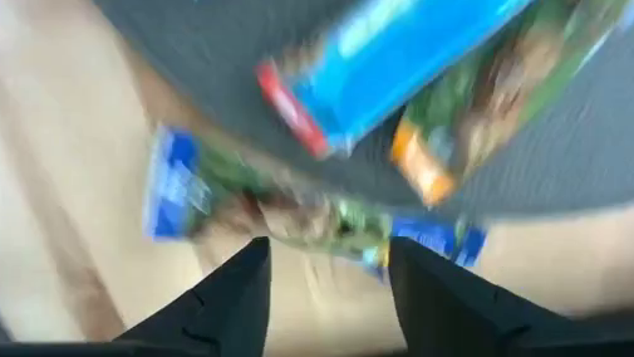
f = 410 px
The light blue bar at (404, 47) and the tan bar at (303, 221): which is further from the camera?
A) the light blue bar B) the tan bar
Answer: B) the tan bar
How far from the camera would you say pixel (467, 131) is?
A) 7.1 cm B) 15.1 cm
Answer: B) 15.1 cm
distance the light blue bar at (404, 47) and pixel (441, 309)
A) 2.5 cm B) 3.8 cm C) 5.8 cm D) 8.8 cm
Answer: D) 8.8 cm
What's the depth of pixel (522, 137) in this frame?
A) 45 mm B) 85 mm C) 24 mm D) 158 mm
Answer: D) 158 mm
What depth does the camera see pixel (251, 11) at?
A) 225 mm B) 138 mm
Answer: B) 138 mm
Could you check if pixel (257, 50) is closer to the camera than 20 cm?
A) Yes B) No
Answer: A) Yes
